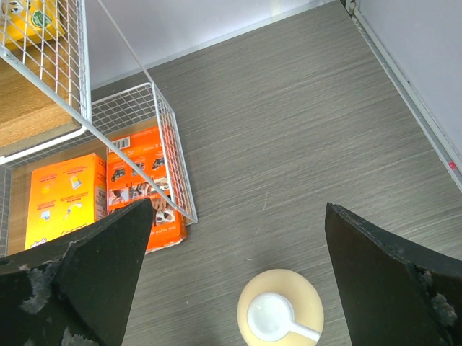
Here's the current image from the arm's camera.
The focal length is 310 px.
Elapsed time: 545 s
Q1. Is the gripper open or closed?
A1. The gripper is open.

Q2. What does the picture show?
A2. A gripper's two dark fingers are over a grey wood-look surface with a round beige item holding a white cup-like object with a handle, beside a white wire rack holding orange and yellow packages.

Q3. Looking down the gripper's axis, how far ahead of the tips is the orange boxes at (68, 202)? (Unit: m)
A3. 0.157

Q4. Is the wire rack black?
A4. No, the wire rack is white.

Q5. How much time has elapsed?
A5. 545 seconds

